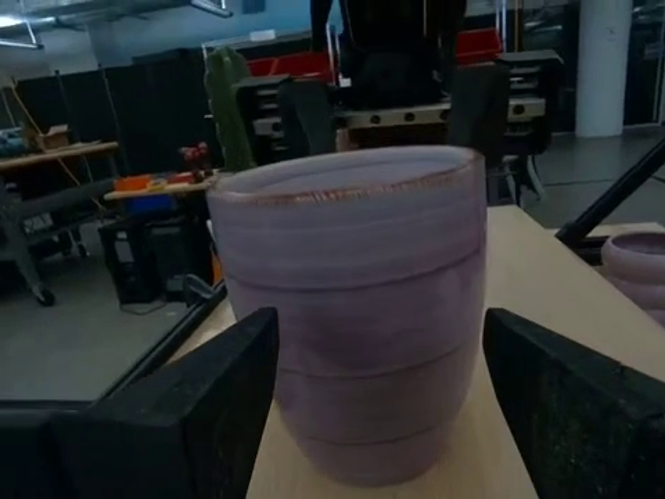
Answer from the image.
(1) Which of these two is further from the camera: point (x=33, y=222), the mug at (x=353, y=319)?
Solution: Point (x=33, y=222)
(2) Which of these two is further from the camera: point (x=309, y=323), point (x=51, y=216)?
Solution: Point (x=51, y=216)
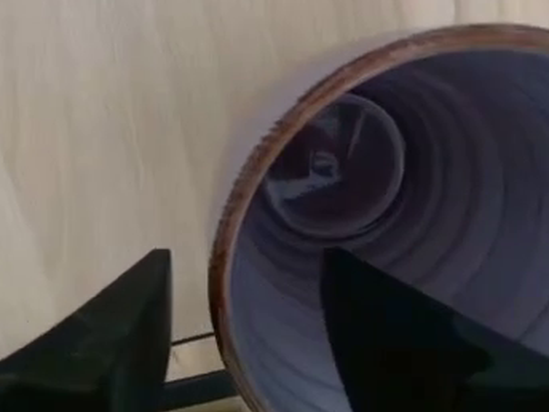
(3) Which of these two is further from the camera: point (x=94, y=238), the lavender mug at (x=463, y=209)?
Solution: Point (x=94, y=238)
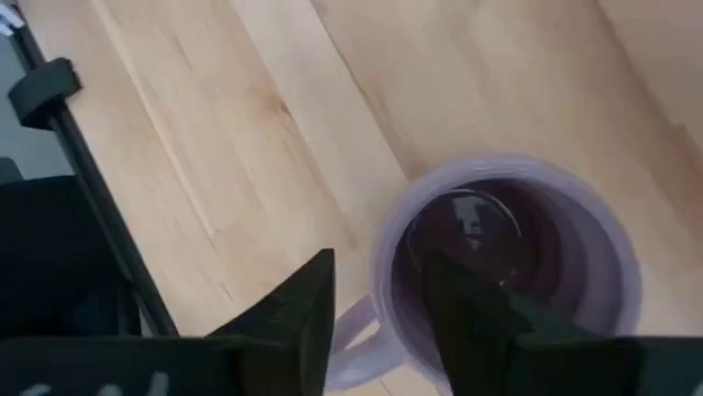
(4) Which of these two is further from the camera: point (x=87, y=53), point (x=580, y=67)?
Solution: Point (x=87, y=53)
